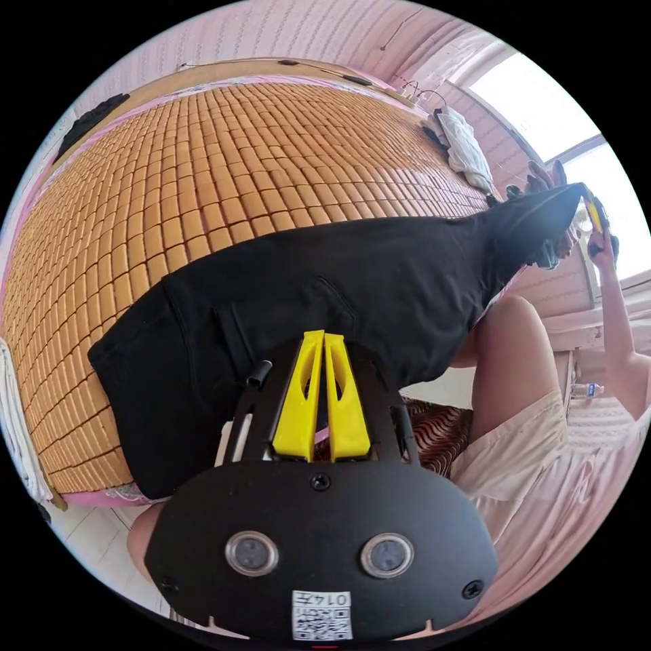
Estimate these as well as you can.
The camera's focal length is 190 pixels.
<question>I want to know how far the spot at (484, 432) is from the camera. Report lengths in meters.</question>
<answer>0.240 meters</answer>
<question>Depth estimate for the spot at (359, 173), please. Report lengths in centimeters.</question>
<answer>25.3 centimeters</answer>
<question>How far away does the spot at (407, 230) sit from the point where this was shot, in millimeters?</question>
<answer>250 millimeters</answer>
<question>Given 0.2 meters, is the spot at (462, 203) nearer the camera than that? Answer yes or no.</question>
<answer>no</answer>
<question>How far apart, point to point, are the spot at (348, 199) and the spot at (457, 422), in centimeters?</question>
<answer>44.5 centimeters</answer>
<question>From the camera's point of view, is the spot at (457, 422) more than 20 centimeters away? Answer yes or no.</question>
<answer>yes</answer>
